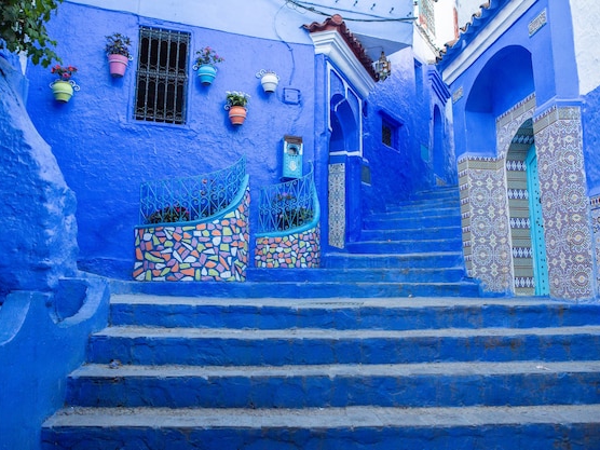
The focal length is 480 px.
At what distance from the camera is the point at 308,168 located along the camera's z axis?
8.02m

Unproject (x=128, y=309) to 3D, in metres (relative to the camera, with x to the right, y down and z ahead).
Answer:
(-1.41, 0.70, 3.99)

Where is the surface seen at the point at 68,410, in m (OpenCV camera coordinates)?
(-1.40, 1.12, 2.92)

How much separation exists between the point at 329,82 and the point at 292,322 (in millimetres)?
5566

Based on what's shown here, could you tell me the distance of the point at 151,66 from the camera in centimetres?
751

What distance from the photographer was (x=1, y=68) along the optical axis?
3857 millimetres

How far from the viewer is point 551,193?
4745 mm

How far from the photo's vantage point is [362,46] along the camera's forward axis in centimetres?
890

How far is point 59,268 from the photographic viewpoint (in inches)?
150

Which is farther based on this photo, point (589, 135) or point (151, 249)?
point (151, 249)

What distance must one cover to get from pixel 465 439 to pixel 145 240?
4.53m

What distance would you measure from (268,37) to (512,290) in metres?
5.62

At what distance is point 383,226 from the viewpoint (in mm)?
8998

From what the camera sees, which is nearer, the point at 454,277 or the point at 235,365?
the point at 235,365

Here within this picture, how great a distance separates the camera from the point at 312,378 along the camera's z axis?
125 inches

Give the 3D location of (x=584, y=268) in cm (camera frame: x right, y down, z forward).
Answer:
(261, 40, 437)

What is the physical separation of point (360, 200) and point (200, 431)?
670cm

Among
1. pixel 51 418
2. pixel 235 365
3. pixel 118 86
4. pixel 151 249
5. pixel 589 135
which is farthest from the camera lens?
pixel 118 86

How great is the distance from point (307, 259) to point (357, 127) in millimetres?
3294

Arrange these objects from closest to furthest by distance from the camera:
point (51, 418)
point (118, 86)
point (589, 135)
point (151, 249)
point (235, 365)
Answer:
point (51, 418), point (235, 365), point (589, 135), point (151, 249), point (118, 86)

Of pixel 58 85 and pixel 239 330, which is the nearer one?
pixel 239 330

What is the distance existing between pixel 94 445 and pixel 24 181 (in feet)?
6.75

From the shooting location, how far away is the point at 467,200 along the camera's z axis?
19.4ft
